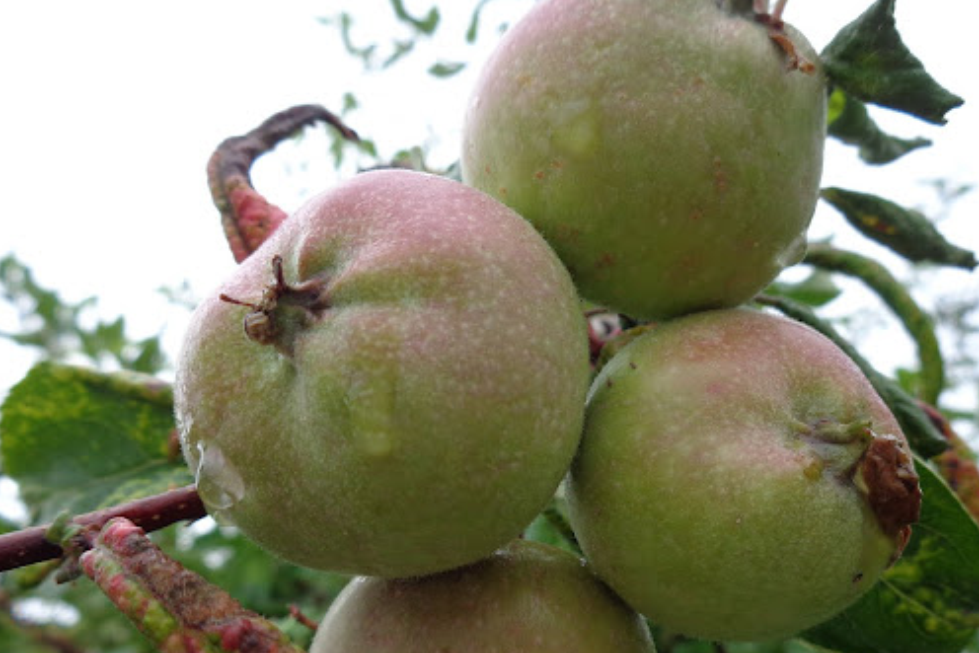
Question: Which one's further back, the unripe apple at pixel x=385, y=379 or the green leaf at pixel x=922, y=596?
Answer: the green leaf

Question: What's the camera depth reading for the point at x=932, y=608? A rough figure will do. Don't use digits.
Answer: nineteen centimetres

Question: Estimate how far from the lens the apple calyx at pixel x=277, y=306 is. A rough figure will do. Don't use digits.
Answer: fourteen centimetres

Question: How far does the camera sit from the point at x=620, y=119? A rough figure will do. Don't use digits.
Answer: sixteen centimetres

